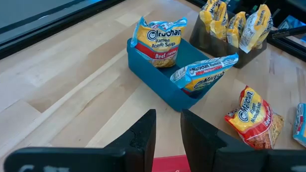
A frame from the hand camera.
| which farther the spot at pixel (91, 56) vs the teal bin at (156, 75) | spot at pixel (91, 56) |
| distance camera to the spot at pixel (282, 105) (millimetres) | 423 |
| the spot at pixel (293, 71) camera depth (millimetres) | 542 |
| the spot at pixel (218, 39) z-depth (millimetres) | 435 |
